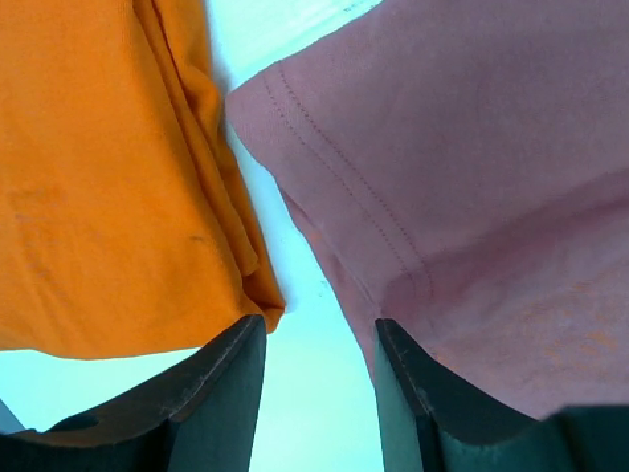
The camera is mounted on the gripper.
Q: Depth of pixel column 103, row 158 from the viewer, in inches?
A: 7.2
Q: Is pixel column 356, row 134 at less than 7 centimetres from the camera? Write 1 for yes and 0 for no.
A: 0
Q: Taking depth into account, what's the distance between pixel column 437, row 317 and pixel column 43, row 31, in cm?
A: 16.2
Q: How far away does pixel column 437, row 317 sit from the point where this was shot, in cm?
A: 18.9
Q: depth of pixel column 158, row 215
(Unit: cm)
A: 18.0
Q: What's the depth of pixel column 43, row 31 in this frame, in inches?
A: 6.6
